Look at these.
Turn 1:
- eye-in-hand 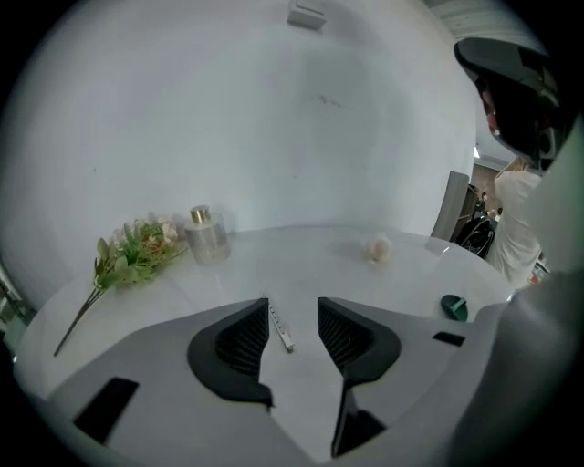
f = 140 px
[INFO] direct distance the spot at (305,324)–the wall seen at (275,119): 344 millimeters
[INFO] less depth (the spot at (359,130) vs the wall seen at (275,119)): the wall seen at (275,119)
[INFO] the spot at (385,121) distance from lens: 281 millimeters
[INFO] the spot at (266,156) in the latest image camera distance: 252 millimeters
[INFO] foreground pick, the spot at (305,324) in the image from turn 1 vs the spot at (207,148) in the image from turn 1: the spot at (305,324) in the image from turn 1
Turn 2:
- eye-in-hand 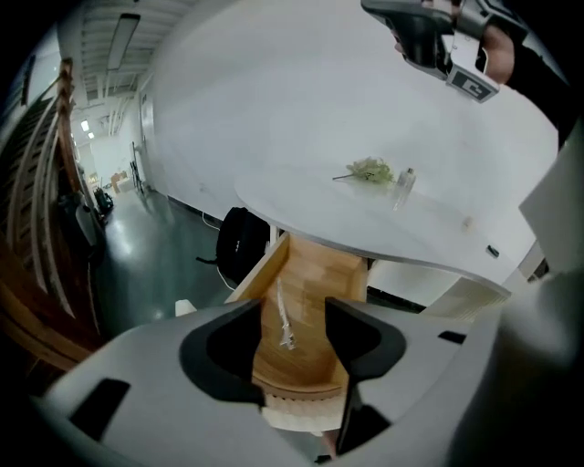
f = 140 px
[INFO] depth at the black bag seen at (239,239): 761 millimeters
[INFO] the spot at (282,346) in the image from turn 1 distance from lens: 123 millimeters
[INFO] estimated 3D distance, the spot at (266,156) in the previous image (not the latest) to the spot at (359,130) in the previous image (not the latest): 247 millimeters
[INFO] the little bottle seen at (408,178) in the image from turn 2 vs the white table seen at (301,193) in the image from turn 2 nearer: the white table
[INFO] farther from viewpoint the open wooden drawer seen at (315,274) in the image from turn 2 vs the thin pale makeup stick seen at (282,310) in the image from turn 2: the open wooden drawer
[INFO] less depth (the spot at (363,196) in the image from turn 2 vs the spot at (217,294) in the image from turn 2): the spot at (363,196) in the image from turn 2
